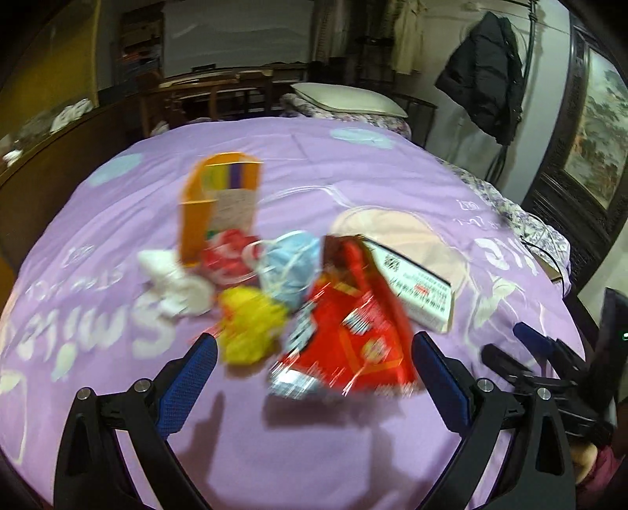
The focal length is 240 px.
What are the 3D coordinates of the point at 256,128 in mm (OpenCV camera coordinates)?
(-144, -338, 509)

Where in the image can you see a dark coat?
[487,78]

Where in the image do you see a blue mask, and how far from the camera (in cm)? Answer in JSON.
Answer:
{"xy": [290, 263], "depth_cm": 17.1}

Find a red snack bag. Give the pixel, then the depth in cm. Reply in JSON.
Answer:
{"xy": [353, 334], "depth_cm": 12.5}

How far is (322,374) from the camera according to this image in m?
0.11

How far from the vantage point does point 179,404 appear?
0.221ft

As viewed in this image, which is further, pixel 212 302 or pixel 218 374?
pixel 212 302

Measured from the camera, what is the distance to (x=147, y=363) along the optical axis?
14.0 centimetres

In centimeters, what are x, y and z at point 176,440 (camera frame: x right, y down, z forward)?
(-9.2, 11.5, 10.8)

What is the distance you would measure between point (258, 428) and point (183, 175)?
1.211 ft

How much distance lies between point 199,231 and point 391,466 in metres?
0.21

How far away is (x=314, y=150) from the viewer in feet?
1.38

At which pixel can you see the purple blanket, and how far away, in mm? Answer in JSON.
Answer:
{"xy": [314, 439], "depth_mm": 124}

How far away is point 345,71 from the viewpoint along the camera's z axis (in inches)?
78.38

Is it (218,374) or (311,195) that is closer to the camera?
(218,374)

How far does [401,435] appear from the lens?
0.417ft

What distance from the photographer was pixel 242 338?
0.14m

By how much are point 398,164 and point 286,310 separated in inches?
15.41

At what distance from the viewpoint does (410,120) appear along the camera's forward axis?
1.50 meters

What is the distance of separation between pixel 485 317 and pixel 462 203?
0.812 feet

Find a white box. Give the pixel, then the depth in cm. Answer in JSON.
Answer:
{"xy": [412, 290], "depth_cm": 18.1}

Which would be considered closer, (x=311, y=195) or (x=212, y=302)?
(x=212, y=302)

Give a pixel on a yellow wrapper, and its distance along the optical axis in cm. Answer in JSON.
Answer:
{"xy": [249, 325], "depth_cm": 14.4}
